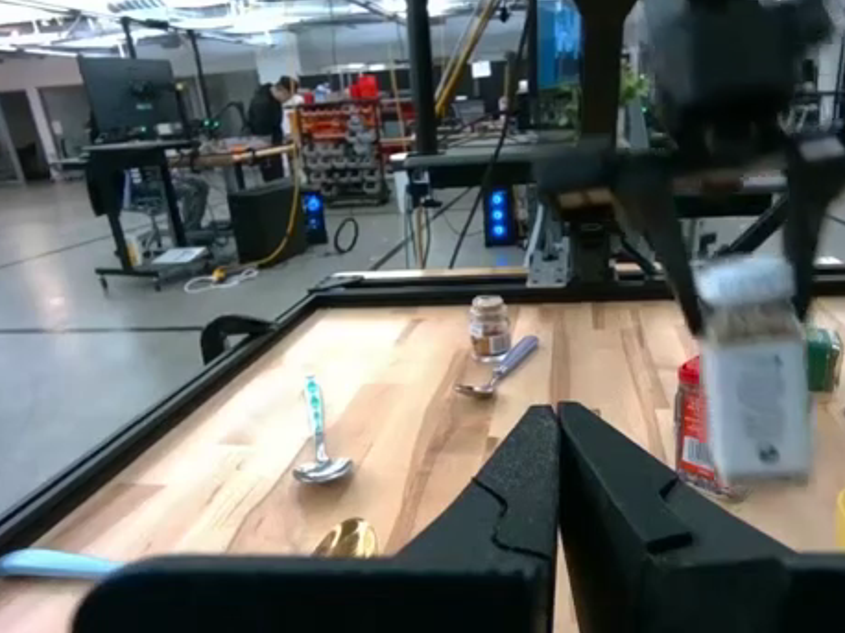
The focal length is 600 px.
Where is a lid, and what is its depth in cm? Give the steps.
Pixel: (748, 279)
Endpoints: (696, 281), (794, 281)
Apparent size = 794 - 696 = 98 px
Real size ≈ 4.2 cm
Distance = focal length · real size / apparent size = 600 · 4.2 / 98 = 25.7 cm
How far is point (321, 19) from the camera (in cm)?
468.8
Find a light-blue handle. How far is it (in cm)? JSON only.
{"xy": [35, 563], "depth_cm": 34.4}
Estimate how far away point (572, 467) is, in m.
0.09
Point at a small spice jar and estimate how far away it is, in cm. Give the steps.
Pixel: (489, 333)
Endpoints: (489, 296), (489, 360)
Apparent size = 360 - 296 = 64 px
Real size ≈ 6.5 cm
Distance = focal length · real size / apparent size = 600 · 6.5 / 64 = 60.9 cm
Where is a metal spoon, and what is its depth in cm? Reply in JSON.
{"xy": [482, 392], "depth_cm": 51.7}
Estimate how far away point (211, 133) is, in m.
4.66
